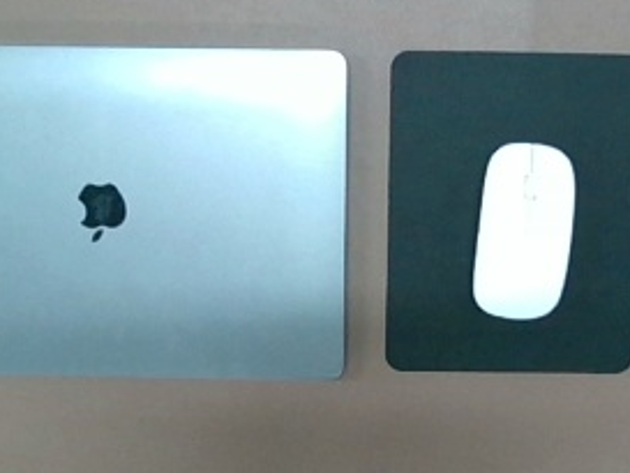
camera range to the point at [331, 134]: 56.1 centimetres
the point at [195, 47] distance from viewpoint: 56.7 centimetres
distance from camera to the point at [107, 414]: 60.3 centimetres
lens-to-point at [467, 393] distance: 58.8 centimetres
Euclidean the point at [608, 38]–the point at [107, 414]: 40.7 centimetres
